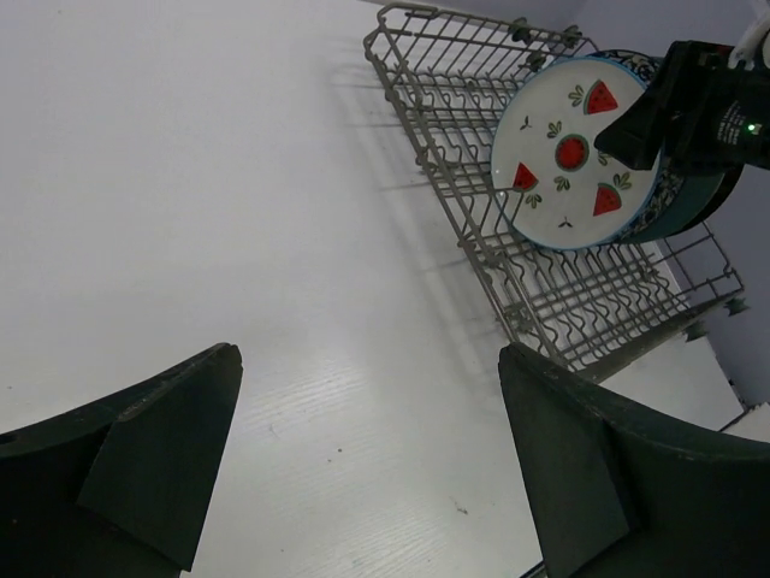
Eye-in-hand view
Q: How far away is the white plate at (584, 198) from the hand's fingertips? Answer in a sentence.
A: Measured from the fingertips, the white plate is 44.6 cm away.
